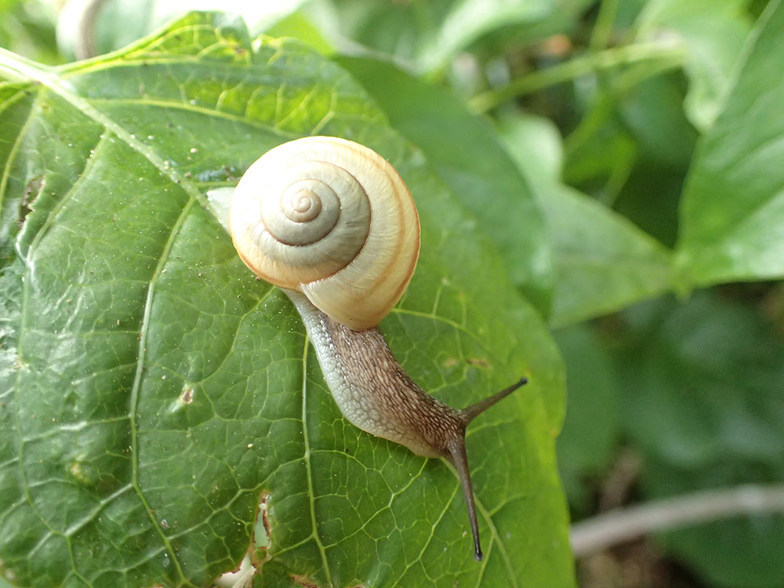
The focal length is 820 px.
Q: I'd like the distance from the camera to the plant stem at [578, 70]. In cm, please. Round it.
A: Roughly 11 cm
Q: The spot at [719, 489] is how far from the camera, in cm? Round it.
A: Roughly 14 cm
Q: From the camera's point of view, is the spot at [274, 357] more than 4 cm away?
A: Yes
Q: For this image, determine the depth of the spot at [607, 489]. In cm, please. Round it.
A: Roughly 15 cm
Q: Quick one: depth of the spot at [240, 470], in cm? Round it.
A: Roughly 6 cm
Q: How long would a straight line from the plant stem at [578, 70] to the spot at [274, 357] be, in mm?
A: Roughly 72 mm
